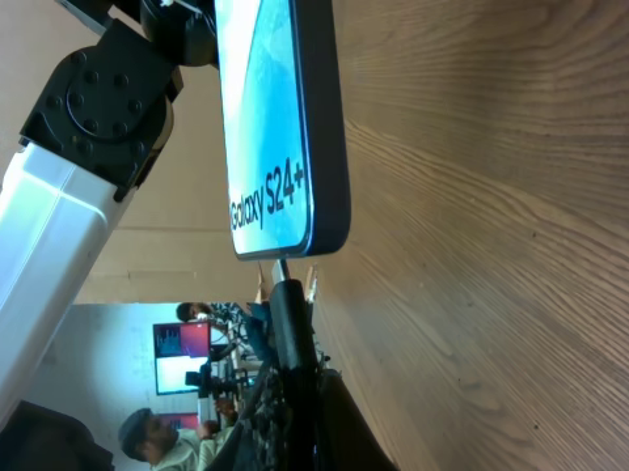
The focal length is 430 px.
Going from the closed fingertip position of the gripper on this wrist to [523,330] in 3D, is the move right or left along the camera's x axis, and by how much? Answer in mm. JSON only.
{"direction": "right", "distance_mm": 152}

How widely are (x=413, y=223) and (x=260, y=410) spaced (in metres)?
0.42

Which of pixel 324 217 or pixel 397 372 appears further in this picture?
pixel 397 372

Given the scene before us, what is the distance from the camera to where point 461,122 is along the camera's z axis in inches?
14.95

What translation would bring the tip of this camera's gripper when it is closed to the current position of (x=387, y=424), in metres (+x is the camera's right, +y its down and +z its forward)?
(0.092, 0.203, 0.438)

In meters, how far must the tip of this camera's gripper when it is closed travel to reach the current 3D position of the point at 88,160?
0.18

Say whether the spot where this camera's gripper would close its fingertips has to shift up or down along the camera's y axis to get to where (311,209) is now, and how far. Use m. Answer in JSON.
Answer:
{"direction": "up", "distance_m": 0.039}

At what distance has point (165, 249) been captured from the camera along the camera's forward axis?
0.78 metres

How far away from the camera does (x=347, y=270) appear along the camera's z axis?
0.68 meters

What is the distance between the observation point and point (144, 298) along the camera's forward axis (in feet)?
2.59

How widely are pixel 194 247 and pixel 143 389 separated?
10.229 ft

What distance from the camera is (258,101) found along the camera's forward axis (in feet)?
0.32

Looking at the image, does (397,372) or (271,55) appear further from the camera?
(397,372)

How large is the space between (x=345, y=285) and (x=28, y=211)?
522 millimetres

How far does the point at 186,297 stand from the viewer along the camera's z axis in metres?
0.81

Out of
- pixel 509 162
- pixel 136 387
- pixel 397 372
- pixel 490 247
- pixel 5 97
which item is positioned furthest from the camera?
pixel 136 387

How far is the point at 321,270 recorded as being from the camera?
81.6 centimetres

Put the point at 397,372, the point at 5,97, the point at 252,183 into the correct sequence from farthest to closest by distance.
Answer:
1. the point at 5,97
2. the point at 397,372
3. the point at 252,183

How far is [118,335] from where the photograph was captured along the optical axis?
10.849ft

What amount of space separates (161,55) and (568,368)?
0.30 meters

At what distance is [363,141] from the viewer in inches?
23.91

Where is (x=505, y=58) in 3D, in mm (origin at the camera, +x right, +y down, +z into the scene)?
(147, -137, 325)

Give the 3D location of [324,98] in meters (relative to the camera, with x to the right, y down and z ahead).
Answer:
(0.002, -0.024, 0.073)

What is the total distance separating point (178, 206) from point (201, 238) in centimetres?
7.2

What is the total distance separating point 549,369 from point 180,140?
2.130 ft

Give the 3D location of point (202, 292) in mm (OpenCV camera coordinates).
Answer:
(-213, 108, 811)

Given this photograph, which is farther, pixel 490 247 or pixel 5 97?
pixel 5 97
